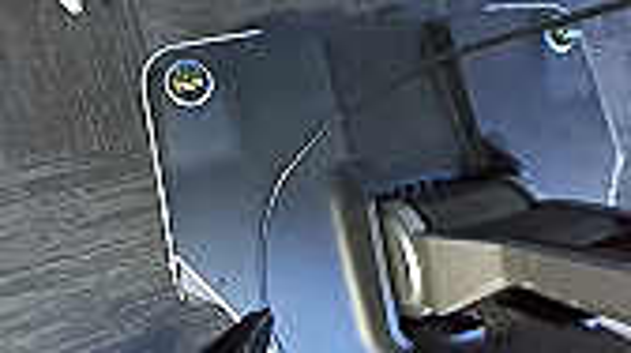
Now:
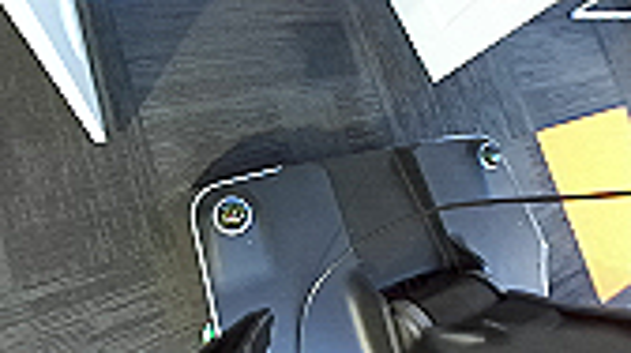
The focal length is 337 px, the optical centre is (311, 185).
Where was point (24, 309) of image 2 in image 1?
[20, 190]
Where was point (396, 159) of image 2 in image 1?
[425, 37]
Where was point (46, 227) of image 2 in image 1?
[35, 109]
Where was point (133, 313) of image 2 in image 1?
[126, 204]
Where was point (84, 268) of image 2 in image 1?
[75, 154]
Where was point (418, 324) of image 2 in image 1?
[407, 227]
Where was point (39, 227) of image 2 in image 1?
[28, 108]
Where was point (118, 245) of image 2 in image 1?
[107, 133]
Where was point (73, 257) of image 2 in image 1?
[63, 142]
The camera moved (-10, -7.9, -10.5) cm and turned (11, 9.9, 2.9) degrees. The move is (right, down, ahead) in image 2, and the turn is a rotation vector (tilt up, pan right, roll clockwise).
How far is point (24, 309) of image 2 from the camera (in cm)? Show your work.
Match in image 1: (20, 190)
Lens distortion: small
Without the rotation = (20, 190) rotated by (-11, -9.9, -2.9) degrees = (-110, 284)
Shift in x = -110 − 24 = -134 px
Pixels from centre = -110 − 311 = -421 px
Depth = (focal length × move right − pixels from centre × move ahead) ÷ shift = (337 × (-10) − (-421) × (-10.5)) ÷ (-134) = (-3370 − 4420.5) ÷ (-134) = -7790.5 ÷ (-134) = 58.1 cm
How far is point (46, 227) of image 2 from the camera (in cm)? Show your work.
Match in image 1: (35, 109)
Lens distortion: small
Without the rotation = (35, 109) rotated by (-11, -9.9, -2.9) degrees = (-74, 185)
Shift in x = -74 − 46 = -120 px
Pixels from centre = -74 − 311 = -385 px
Depth = (focal length × move right − pixels from centre × move ahead) ÷ shift = (337 × (-10) − (-385) × (-10.5)) ÷ (-120) = (-3370 − 4042.5) ÷ (-120) = -7412.5 ÷ (-120) = 61.8 cm
